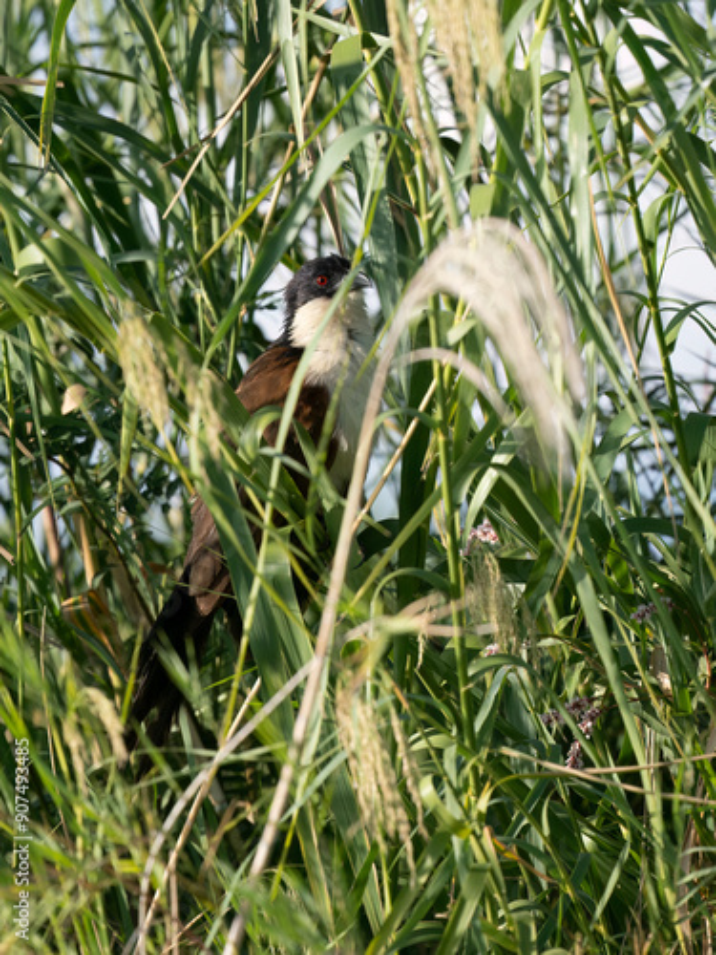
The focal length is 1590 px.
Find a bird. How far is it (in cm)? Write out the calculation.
Location: (310, 415)
Edges: (130, 747), (359, 274)
Size in the image = √((359 - 130)² + (747 - 274)²) = 526 px
Physical size ≈ 40.0 cm
Distance = focal length · physical size / size in the image = 1590 · 40.0 / 526 = 120.9 cm
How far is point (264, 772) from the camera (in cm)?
114.4
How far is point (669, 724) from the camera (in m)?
0.899
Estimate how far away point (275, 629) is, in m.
0.856
